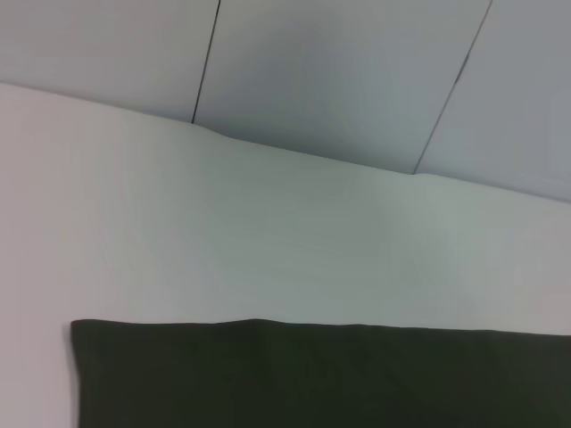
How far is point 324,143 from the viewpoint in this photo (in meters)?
0.845

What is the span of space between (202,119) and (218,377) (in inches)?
19.47

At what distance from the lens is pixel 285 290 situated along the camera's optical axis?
501 mm

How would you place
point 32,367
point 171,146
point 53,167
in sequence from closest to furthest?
1. point 32,367
2. point 53,167
3. point 171,146

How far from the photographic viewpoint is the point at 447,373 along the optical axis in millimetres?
459

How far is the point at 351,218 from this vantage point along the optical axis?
26.44 inches

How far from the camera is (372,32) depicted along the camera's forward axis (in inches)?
30.68

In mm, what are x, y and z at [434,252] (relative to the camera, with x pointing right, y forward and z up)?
(186, 656, -42)

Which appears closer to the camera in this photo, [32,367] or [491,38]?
[32,367]

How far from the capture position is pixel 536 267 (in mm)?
707

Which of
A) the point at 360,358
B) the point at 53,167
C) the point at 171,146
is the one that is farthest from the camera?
the point at 171,146

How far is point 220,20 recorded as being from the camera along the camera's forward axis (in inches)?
28.85

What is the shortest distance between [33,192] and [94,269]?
127mm

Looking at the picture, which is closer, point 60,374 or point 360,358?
point 60,374

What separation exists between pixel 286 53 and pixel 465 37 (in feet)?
0.880

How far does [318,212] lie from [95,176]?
259mm

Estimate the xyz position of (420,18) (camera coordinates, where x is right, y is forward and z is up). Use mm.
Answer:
(201, 782, 285)

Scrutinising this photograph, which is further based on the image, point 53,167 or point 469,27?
point 469,27

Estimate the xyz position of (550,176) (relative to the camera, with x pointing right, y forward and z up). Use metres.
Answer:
(0.478, 0.968, 0.073)

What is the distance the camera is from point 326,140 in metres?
0.844

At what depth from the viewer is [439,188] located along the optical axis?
2.822 feet

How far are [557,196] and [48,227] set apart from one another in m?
0.871

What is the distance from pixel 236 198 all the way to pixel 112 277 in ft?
0.706
